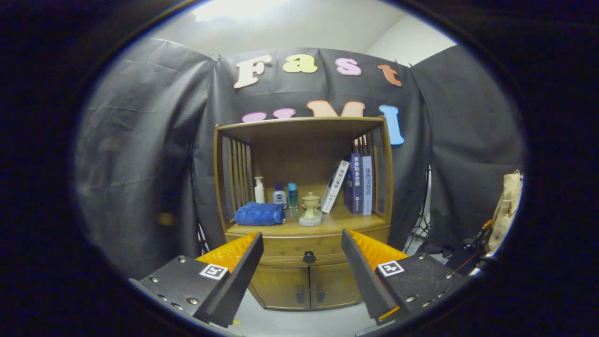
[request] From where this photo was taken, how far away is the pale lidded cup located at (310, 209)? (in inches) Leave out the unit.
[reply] 20.2
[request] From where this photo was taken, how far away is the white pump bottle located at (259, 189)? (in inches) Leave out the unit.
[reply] 27.1
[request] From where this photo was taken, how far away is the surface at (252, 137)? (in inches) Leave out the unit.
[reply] 23.0
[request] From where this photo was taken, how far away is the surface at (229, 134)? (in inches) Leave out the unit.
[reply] 19.2
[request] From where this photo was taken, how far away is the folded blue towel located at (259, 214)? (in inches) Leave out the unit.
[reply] 19.3
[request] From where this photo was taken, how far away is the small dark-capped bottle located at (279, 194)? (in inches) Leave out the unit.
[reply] 27.6
